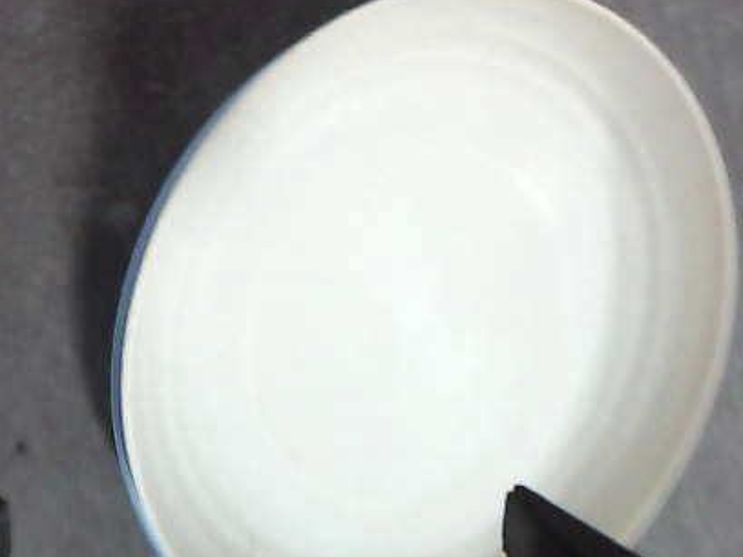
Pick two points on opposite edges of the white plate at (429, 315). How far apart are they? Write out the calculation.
Actual size ≈ 21.0 cm
Edge pixels: (158, 551), (694, 97)
Size in pixels = √((694 - 158)² + (551 - 97)²) = 702 px
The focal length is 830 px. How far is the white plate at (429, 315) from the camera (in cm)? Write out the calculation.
Distance = focal length × actual size / size in pixels = 830 × 21.0 / 702 = 24.8 cm
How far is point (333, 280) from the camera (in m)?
0.244
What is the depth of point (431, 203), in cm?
25.3
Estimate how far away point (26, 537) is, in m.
0.230
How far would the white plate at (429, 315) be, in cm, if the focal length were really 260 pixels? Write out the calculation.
Distance = focal length × actual size / size in pixels = 260 × 21.0 / 702 = 7.8 cm
